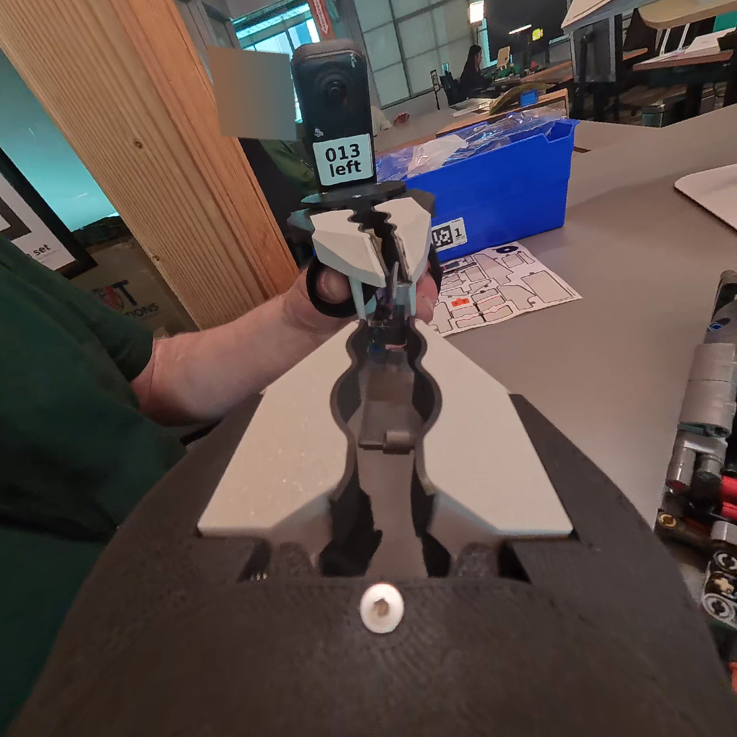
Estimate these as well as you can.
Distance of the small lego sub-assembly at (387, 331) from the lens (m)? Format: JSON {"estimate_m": 0.147}
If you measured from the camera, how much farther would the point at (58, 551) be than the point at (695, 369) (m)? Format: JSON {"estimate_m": 0.060}
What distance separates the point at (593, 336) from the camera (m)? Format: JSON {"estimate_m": 0.251}
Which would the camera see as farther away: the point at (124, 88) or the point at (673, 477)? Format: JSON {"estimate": "point at (124, 88)"}
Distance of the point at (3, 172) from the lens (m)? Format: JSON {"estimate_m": 0.633}
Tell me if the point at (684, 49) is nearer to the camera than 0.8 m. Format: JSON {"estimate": false}
